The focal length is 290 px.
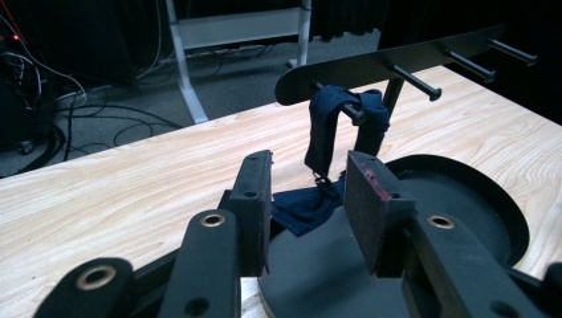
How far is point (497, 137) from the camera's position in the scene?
1.465 ft

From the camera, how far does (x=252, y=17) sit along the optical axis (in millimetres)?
1537

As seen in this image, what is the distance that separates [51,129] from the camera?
132.6 centimetres

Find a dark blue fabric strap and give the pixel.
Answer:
(334,126)

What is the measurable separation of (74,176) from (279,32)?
1527mm

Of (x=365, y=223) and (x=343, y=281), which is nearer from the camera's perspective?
(x=365, y=223)

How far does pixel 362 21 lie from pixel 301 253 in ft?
8.11

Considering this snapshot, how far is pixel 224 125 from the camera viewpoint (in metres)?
0.44

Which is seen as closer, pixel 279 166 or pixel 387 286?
pixel 387 286

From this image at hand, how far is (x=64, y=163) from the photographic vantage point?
369 mm

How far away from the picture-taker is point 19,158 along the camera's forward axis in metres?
1.23

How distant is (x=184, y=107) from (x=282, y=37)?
967 mm

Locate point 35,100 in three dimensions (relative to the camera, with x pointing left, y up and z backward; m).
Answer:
(1.139, 0.275, -1.321)

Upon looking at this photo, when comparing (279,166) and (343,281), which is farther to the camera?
(279,166)

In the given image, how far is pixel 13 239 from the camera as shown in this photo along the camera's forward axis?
29.3 centimetres

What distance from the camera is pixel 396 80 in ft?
0.75

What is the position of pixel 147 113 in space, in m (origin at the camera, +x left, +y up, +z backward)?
(0.691, 0.239, -1.485)

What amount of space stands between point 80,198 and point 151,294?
34.3cm
